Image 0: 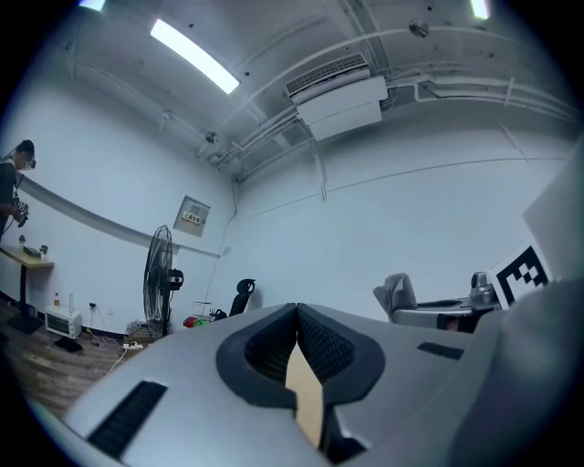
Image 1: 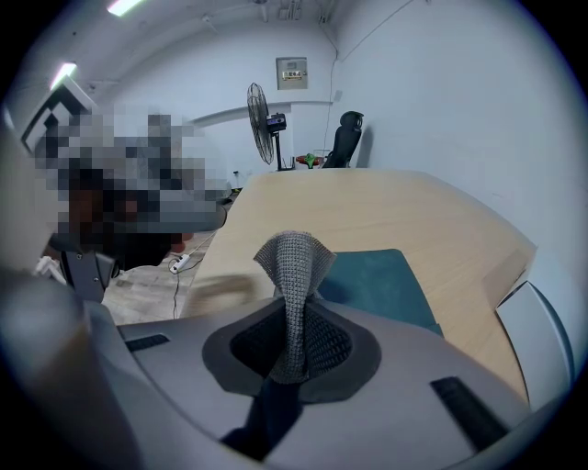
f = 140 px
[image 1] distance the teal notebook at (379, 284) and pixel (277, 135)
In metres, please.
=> 1.46 metres
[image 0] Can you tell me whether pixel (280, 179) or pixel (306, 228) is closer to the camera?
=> pixel (306, 228)
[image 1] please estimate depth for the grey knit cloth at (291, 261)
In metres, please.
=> 0.10 metres
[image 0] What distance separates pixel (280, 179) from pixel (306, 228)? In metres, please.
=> 1.02 metres
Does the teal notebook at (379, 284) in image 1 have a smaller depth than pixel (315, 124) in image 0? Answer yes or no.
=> yes
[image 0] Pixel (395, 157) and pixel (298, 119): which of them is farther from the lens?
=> pixel (298, 119)
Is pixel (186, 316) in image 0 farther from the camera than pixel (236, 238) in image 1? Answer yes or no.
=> yes
